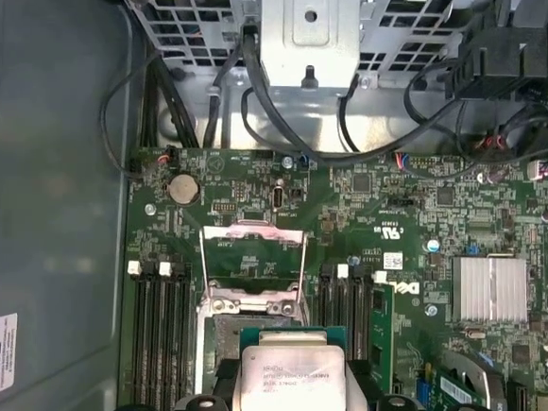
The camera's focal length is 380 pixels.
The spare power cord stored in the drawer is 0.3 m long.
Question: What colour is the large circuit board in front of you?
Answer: The circuit board is green.

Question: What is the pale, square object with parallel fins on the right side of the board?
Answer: It is a heat sink.

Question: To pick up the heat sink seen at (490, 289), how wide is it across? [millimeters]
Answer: 48

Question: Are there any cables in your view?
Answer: Yes, several dark cables run across the top of the view.

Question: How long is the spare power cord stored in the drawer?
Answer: 0.3 m

